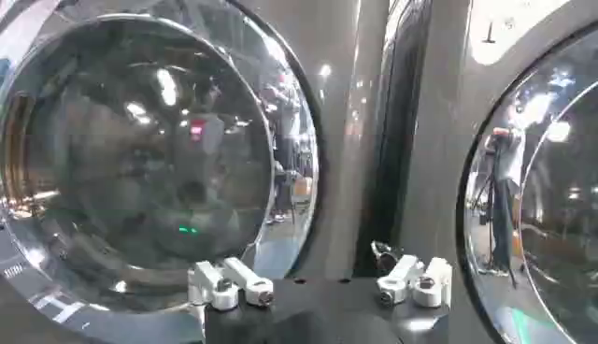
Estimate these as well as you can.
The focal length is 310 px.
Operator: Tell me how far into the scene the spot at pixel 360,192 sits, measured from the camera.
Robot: Approximately 529 mm.
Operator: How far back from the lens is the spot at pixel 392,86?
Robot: Approximately 495 mm.
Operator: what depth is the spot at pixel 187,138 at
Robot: Approximately 507 mm.
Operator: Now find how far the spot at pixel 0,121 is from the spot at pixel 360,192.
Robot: Approximately 582 mm.
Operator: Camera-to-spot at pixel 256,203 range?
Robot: Approximately 507 mm.
